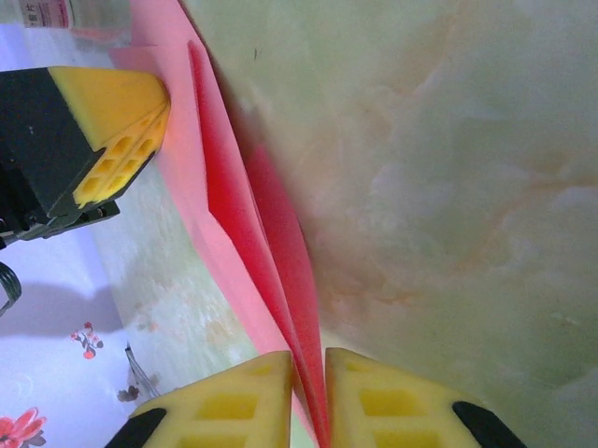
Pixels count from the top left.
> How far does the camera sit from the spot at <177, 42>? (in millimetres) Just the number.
135
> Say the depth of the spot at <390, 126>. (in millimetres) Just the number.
74
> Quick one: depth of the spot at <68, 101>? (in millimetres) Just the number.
134
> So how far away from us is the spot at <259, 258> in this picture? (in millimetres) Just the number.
122
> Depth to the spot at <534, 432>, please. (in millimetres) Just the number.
69
